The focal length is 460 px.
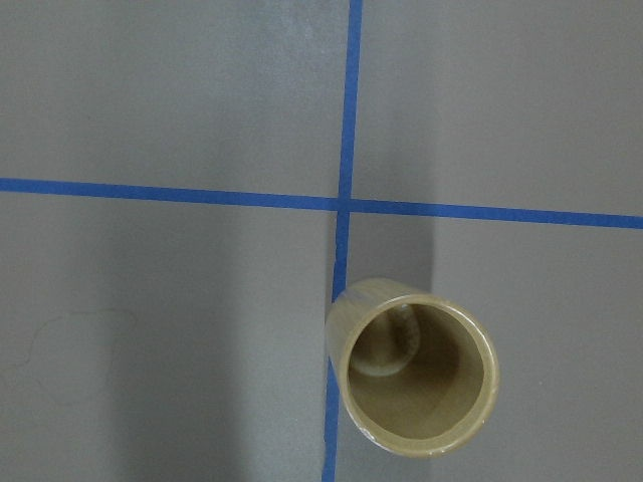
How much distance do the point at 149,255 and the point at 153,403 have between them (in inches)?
4.41

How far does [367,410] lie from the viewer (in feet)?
0.845

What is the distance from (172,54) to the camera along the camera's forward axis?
354 mm

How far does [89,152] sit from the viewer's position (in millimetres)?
350

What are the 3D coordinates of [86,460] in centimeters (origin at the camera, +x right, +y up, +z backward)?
(-17.8, -16.7, -34.9)

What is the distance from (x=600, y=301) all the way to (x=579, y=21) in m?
0.226

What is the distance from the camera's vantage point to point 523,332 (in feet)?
1.210

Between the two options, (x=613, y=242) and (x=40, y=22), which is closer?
(x=40, y=22)

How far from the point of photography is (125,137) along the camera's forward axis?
0.351m

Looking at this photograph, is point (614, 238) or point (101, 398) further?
point (614, 238)

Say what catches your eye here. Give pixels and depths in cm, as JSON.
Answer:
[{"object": "tan cup", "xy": [414, 375], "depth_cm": 33.3}]

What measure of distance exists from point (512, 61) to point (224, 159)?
0.240 metres

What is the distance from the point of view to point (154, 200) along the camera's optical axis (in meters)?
0.352

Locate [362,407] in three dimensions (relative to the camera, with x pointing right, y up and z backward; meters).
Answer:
(0.021, -0.091, -0.251)

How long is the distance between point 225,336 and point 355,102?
20.7 centimetres

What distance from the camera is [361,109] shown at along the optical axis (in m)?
0.362

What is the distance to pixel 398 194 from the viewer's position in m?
0.363
